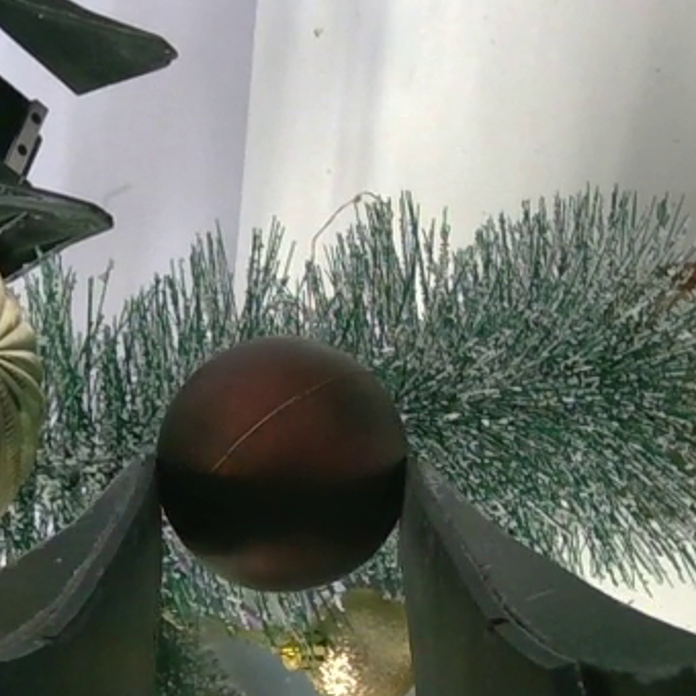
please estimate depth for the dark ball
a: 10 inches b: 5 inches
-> b
